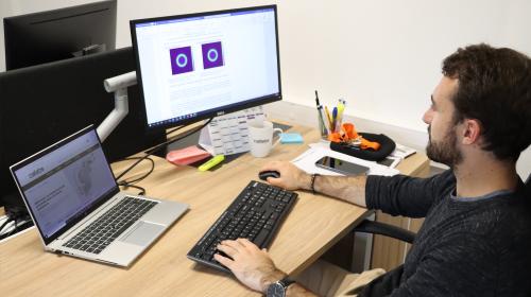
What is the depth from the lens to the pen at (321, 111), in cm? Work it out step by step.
Opposite edges: (315, 90), (326, 139)
Real span across the view ~ 19.4 cm
Span in the image = sqrt((326 - 315)**2 + (139 - 90)**2) = 50 px
Focal length ~ 500 px
Distance from the camera = focal length * real span / span in the image = 500 * 19.4 / 50 = 194.0 cm
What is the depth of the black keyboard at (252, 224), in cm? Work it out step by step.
Opposite edges: (281, 188), (213, 268)
Real span across the view ~ 28.0 cm
Span in the image = sqrt((281 - 213)**2 + (268 - 188)**2) = 105 px
Distance from the camera = focal length * real span / span in the image = 500 * 28.0 / 105 = 133.3 cm
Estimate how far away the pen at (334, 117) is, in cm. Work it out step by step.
Opposite edges: (334, 106), (334, 131)
Real span across the view ~ 9.6 cm
Span in the image = 131 - 106 = 25 px
Distance from the camera = focal length * real span / span in the image = 500 * 9.6 / 25 = 192.0 cm
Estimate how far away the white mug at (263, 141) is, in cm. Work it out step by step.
Opposite edges: (264, 120), (264, 157)
Real span across the view ~ 12.9 cm
Span in the image = 157 - 120 = 37 px
Distance from the camera = focal length * real span / span in the image = 500 * 12.9 / 37 = 174.3 cm
